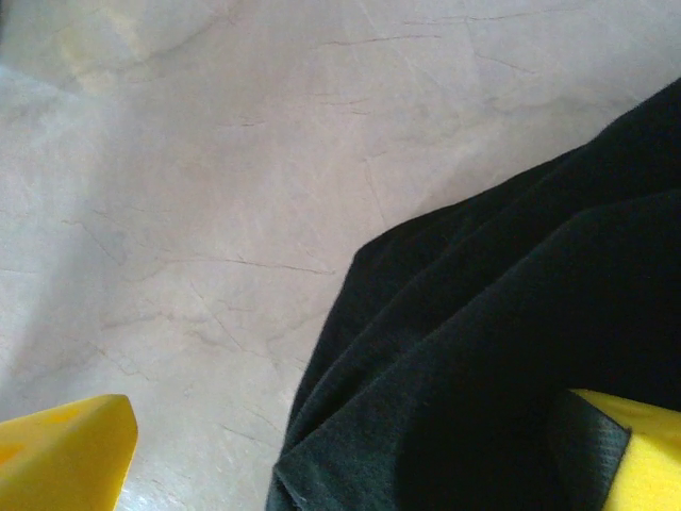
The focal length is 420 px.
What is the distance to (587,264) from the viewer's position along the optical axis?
0.12 meters

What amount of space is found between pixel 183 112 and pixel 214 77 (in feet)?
0.10

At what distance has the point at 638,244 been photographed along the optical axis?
11.9cm

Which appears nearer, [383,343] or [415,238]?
[383,343]

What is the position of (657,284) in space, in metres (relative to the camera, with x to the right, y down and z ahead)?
(0.090, 0.008, 0.116)

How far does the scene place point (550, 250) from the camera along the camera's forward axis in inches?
4.93

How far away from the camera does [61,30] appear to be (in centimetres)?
34.1

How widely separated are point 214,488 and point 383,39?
0.27 m

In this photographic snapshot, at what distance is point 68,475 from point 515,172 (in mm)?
175

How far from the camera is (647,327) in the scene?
116 mm

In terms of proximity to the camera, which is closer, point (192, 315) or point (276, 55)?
point (276, 55)

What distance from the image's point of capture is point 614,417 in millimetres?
75

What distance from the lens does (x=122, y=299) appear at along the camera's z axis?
0.29 metres

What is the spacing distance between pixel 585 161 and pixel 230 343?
0.651ft

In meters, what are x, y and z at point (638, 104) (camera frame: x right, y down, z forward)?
(0.109, -0.055, 0.149)

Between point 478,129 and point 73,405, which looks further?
point 478,129

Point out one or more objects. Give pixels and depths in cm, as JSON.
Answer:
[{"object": "bare pale marbled tabletop", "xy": [192, 160], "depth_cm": 26.4}, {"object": "crumpled black cotton t-shirt", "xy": [500, 350], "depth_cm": 11.5}]

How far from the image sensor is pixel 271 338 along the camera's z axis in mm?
231
